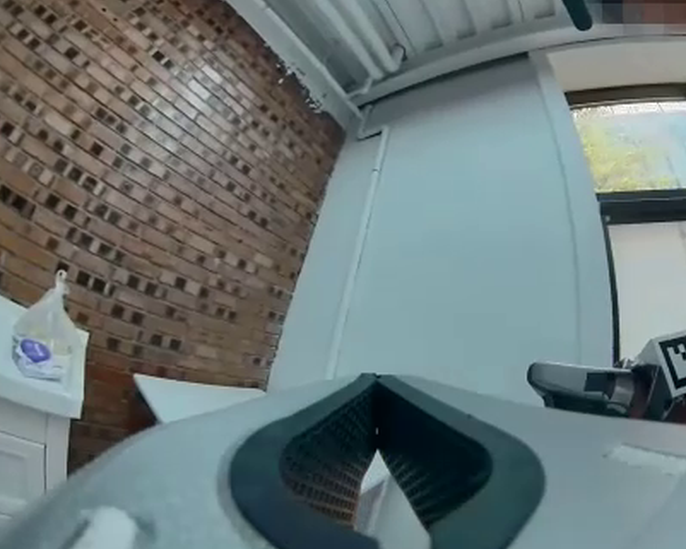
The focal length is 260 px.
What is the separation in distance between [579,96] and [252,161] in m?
1.926

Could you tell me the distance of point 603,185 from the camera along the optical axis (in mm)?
813

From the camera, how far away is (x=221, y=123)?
1038mm

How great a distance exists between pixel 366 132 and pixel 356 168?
1.013ft

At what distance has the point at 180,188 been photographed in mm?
942

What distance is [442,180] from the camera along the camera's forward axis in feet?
3.510

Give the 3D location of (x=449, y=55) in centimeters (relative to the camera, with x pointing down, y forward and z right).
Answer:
(-133.1, 115.6, 62.2)

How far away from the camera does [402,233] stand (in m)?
1.108

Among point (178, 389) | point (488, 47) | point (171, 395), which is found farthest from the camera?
point (488, 47)

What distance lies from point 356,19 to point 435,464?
1.725 m

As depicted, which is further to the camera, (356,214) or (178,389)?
(356,214)

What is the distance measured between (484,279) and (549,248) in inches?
9.74

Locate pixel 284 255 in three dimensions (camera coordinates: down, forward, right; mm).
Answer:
(-99, 1369, -312)

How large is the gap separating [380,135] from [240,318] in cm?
133.4

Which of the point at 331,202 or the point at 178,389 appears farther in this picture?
the point at 331,202

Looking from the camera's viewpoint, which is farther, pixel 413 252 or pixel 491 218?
pixel 413 252

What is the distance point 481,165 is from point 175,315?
143.6 cm

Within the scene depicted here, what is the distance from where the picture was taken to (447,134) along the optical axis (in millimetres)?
1145

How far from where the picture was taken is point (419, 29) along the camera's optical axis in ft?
3.872

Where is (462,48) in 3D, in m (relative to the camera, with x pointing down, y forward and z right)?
(-1.364, 1.107, 0.700)

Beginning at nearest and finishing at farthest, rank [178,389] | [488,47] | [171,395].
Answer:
[171,395] < [178,389] < [488,47]

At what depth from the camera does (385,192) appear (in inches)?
49.81

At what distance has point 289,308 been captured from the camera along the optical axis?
1.393 metres
